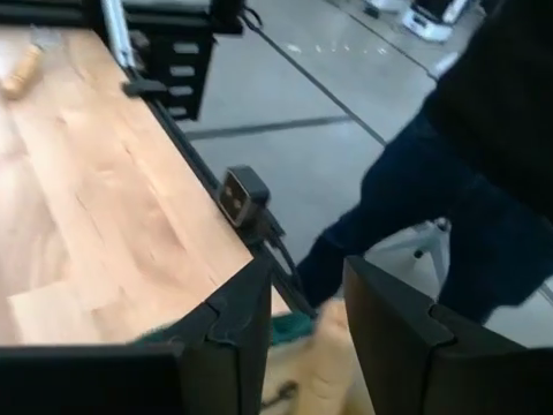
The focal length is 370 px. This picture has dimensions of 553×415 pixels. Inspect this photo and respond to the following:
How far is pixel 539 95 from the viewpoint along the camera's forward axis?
0.499 metres

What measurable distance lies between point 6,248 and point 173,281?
0.134 meters

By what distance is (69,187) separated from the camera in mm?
358

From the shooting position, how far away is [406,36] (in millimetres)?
4590

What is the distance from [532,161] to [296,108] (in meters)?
2.004

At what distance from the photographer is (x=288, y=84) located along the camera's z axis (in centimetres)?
264.9

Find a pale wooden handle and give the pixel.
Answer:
(324, 363)

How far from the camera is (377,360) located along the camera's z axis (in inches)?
3.16

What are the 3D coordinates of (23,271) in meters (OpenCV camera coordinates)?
(-0.198, 0.050, 0.288)

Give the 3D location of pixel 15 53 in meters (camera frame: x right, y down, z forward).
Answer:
(-0.341, -0.201, 0.483)

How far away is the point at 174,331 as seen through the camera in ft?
0.213

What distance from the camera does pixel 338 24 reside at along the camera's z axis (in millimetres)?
4061

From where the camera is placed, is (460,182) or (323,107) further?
(323,107)

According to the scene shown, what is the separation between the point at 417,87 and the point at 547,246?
324.7cm

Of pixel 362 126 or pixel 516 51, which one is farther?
pixel 362 126

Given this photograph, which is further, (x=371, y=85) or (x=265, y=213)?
(x=371, y=85)

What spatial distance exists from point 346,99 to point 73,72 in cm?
249.2

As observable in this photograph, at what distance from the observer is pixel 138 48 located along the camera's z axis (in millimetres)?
651
